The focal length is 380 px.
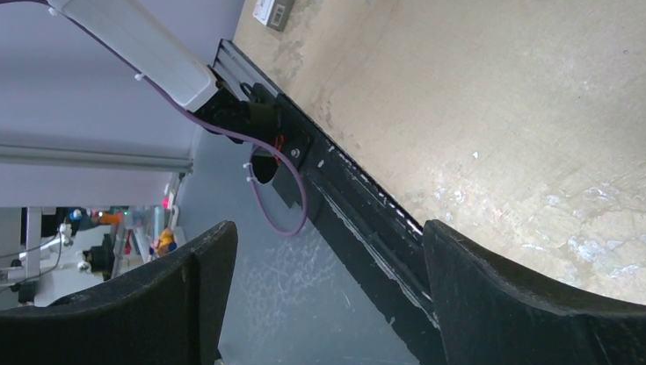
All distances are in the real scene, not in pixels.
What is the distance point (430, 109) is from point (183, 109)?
0.31 meters

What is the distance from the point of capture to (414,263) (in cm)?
41.4

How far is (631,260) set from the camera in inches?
10.64

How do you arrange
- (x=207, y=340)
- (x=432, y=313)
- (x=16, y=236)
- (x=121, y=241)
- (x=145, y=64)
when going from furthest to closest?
(x=121, y=241)
(x=16, y=236)
(x=145, y=64)
(x=432, y=313)
(x=207, y=340)

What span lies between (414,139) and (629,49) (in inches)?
7.95

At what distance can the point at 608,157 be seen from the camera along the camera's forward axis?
283 millimetres

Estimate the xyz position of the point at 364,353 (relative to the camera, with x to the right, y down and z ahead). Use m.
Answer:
(0.051, 0.209, 0.461)

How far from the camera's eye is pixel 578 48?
30.1 centimetres

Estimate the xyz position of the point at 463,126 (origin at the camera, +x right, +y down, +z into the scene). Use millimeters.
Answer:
(141, -56, 378)

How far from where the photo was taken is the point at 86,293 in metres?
0.08

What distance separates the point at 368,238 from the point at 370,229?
0.01 m

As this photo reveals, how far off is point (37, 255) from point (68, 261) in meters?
0.58

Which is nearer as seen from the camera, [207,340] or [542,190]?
[207,340]

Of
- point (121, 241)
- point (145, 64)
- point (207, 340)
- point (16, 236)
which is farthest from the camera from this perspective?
point (121, 241)

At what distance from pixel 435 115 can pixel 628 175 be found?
0.18 meters

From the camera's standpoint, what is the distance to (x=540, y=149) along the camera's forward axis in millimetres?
321

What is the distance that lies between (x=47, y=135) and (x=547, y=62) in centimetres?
84.6

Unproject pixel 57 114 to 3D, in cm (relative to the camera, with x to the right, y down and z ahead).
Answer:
(-50.6, -13.0, 73.6)

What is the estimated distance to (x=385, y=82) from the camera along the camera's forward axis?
459 mm

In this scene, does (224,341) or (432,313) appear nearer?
(432,313)

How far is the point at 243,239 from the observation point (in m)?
0.70

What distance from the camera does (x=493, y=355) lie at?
8.4 centimetres
